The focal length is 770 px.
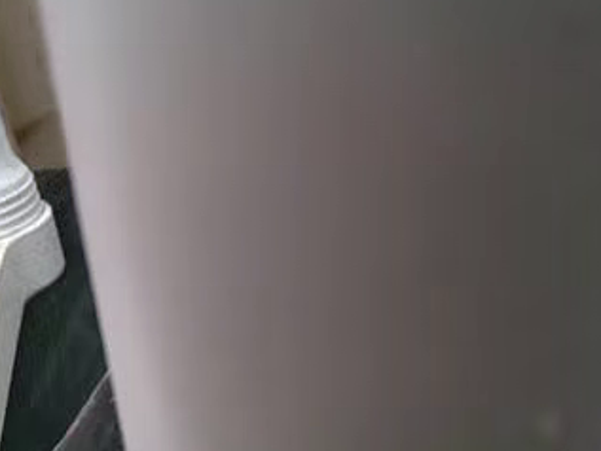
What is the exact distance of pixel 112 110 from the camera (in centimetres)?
5.1

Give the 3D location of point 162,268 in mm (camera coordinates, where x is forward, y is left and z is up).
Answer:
(52, 9, -3)

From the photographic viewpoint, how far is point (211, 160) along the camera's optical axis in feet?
0.15

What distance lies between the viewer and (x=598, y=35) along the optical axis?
0.136 ft

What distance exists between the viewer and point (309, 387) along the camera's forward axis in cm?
5.0

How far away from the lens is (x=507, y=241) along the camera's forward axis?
0.147ft

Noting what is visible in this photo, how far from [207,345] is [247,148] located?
15 millimetres

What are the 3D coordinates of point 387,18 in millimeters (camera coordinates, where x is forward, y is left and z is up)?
(42, -5, 11)

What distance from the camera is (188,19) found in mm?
45

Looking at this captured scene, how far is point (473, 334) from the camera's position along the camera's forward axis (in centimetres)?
4.7

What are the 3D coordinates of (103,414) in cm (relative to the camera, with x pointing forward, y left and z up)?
(7.1, 1.8, -1.7)

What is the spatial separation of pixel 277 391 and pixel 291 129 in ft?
0.06

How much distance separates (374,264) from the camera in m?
0.05

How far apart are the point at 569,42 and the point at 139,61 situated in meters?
0.03

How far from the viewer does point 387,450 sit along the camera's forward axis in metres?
0.05
